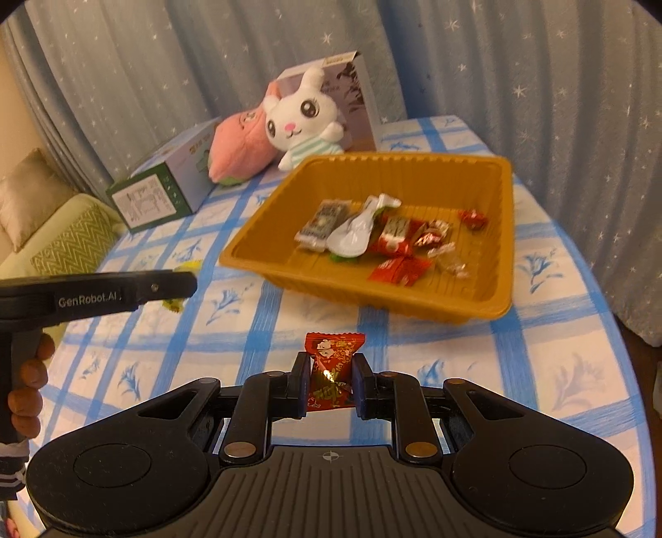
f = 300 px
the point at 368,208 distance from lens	35.5cm.
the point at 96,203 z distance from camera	114.0cm.
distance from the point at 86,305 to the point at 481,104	73.2cm.
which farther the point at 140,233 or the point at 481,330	The point at 140,233.
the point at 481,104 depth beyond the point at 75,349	13.8cm.
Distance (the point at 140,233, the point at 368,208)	52.3cm.
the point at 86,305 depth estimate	10.7cm.
